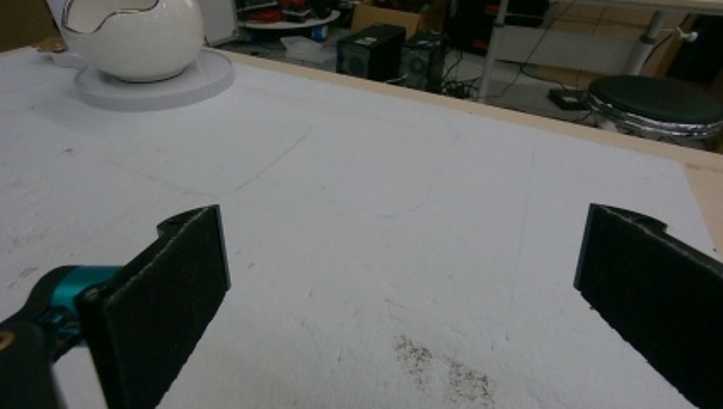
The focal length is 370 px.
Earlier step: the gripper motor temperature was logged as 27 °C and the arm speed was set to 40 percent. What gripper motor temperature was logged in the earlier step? The logged gripper motor temperature was 27 °C.
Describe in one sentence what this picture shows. Two dark gripper jaws are open over a scuffed white tabletop, with a rounded white vessel on a round base at the upper left and a stool and electronic equipment in the background.
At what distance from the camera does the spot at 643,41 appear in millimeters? 1474 mm
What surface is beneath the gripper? A scuffed white tabletop
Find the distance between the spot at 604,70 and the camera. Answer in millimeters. 1629 mm
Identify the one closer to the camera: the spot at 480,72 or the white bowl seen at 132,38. the white bowl seen at 132,38
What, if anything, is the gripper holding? The gripper is not holding anything.
